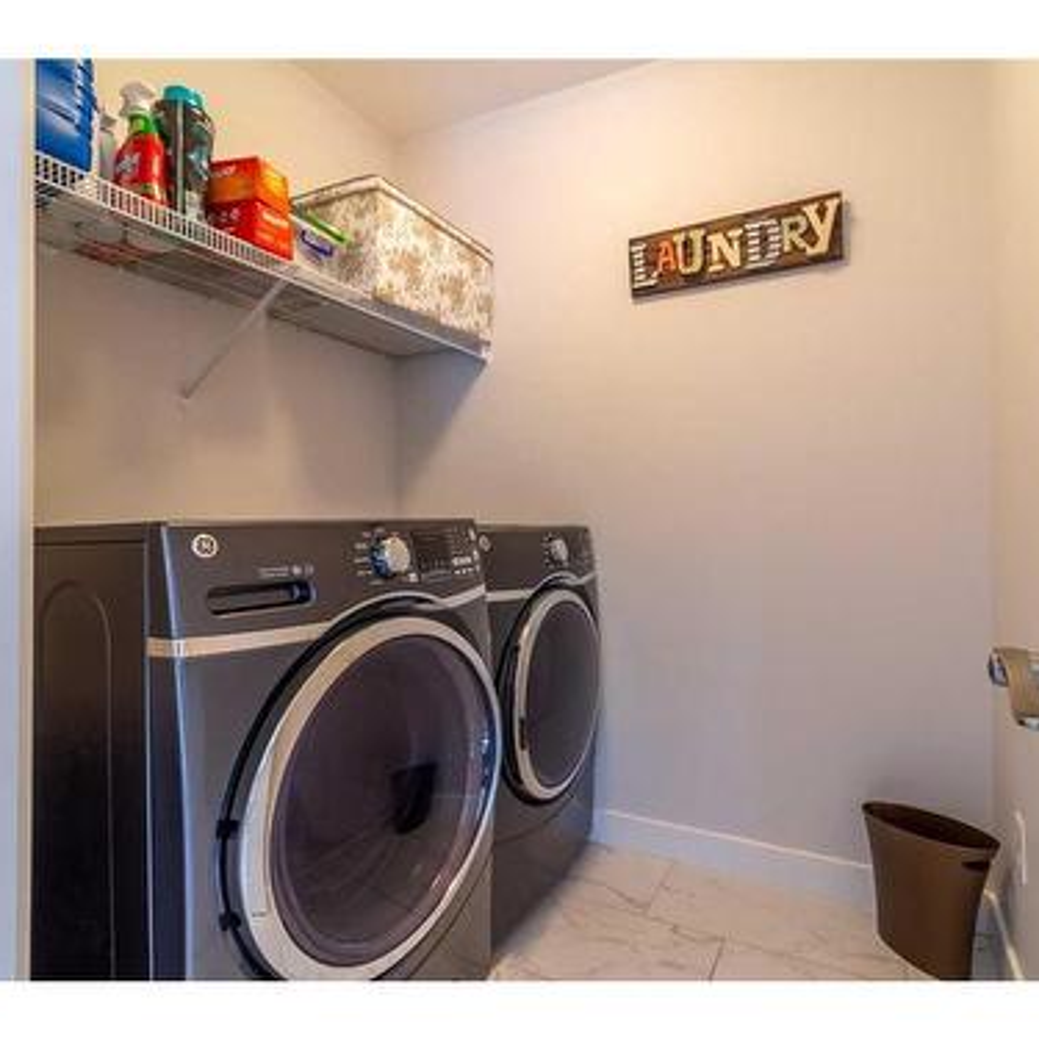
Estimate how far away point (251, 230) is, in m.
1.28
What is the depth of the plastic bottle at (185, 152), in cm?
118.8
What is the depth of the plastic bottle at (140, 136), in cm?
111.7
